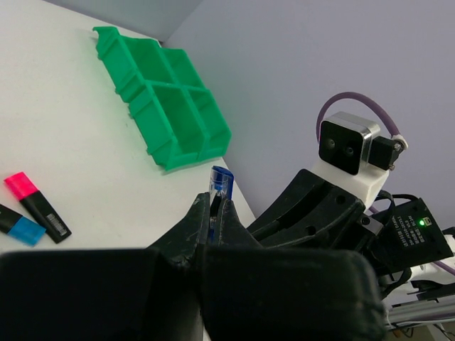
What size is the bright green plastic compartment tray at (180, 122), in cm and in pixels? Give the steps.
Actual size ≈ 32.8 cm
Edges: (135, 38), (199, 161)
Size in the image = √((199 - 135)² + (161 - 38)²) = 139 px
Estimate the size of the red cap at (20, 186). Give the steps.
Actual size ≈ 3.1 cm
Edges: (12, 176), (28, 195)
Size in the image = √((28 - 12)² + (195 - 176)²) = 25 px
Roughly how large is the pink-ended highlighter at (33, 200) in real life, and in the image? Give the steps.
Actual size ≈ 10.2 cm
Edges: (12, 176), (65, 237)
Size in the image = √((65 - 12)² + (237 - 176)²) = 81 px
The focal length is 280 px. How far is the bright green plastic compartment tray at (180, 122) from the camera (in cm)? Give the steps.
Distance from the camera = focal length × actual size / size in the image = 280 × 32.8 / 139 = 66.1 cm
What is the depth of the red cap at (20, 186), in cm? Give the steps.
Distance from the camera = focal length × actual size / size in the image = 280 × 3.1 / 25 = 34.7 cm
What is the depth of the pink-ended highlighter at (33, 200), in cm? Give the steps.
Distance from the camera = focal length × actual size / size in the image = 280 × 10.2 / 81 = 35.3 cm
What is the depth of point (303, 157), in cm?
74.9
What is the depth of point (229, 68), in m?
0.804
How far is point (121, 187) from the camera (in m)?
0.492
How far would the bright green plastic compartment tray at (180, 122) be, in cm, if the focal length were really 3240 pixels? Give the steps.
Distance from the camera = focal length × actual size / size in the image = 3240 × 32.8 / 139 = 764.5 cm
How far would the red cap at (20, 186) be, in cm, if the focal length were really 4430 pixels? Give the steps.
Distance from the camera = focal length × actual size / size in the image = 4430 × 3.1 / 25 = 549.3 cm
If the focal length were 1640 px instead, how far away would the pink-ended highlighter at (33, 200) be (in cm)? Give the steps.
Distance from the camera = focal length × actual size / size in the image = 1640 × 10.2 / 81 = 206.5 cm
